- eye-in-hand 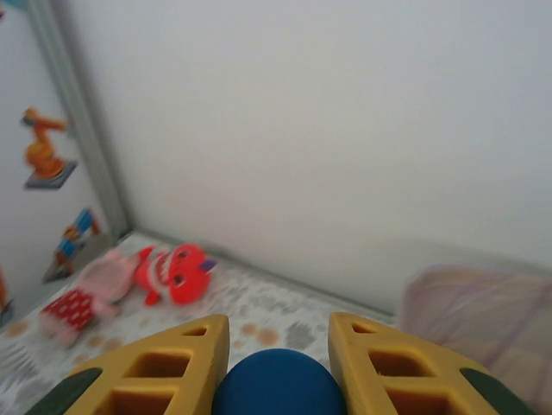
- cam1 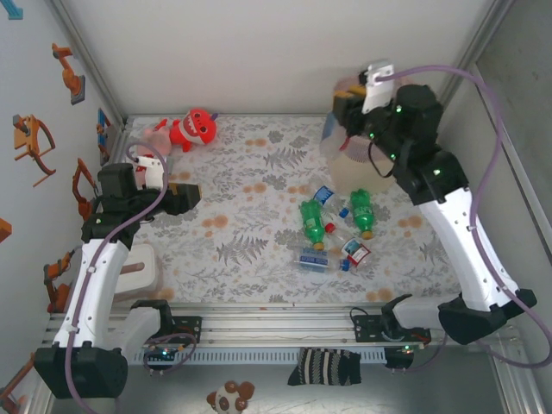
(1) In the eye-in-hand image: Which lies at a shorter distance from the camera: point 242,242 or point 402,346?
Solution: That would be point 402,346.
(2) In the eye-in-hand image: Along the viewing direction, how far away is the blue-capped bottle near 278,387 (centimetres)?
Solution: The depth is 7.0 centimetres.
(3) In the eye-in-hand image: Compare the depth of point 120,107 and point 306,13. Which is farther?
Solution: It would be point 120,107.
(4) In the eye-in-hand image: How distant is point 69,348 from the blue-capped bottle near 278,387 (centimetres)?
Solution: 72.7 centimetres
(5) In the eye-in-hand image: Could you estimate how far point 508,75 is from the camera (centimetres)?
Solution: I'd estimate 41.5 centimetres.
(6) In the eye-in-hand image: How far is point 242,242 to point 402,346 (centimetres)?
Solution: Straight line: 74.6 centimetres.
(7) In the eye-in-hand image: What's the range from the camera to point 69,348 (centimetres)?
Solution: Approximately 63.6 centimetres.
